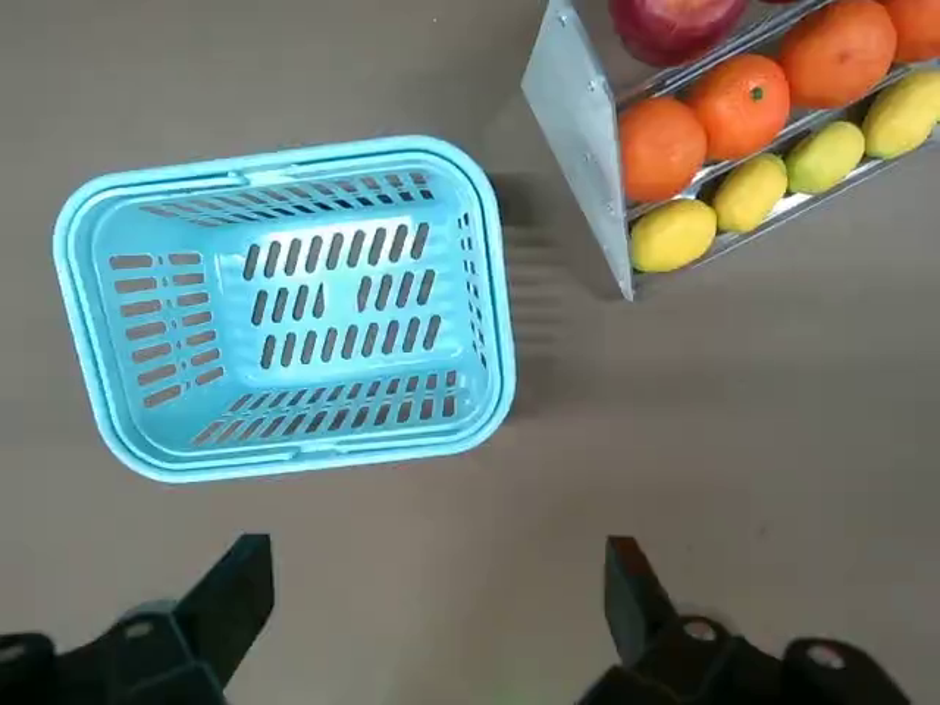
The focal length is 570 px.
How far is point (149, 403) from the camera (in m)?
0.469
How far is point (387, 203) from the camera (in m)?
0.552
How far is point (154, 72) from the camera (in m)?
0.548
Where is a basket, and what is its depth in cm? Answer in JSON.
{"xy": [492, 294], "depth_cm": 41.5}
